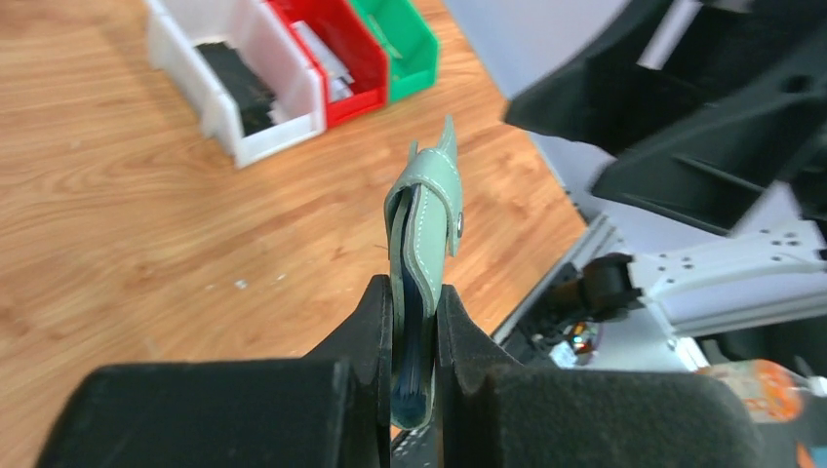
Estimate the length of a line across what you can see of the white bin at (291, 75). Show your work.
Real size ~ 13.1 cm
Edge pixels: (188, 100), (285, 27)
Size in pixels = sqrt((285 - 188)**2 + (100 - 27)**2) = 121 px
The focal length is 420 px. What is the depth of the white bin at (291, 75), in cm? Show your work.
Distance = focal length * real size / size in pixels = 420 * 13.1 / 121 = 45.5 cm
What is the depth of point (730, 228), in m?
0.185
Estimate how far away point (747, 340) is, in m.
2.130
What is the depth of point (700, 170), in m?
0.171
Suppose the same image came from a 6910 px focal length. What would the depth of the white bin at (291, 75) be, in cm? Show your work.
Distance = focal length * real size / size in pixels = 6910 * 13.1 / 121 = 748.1 cm
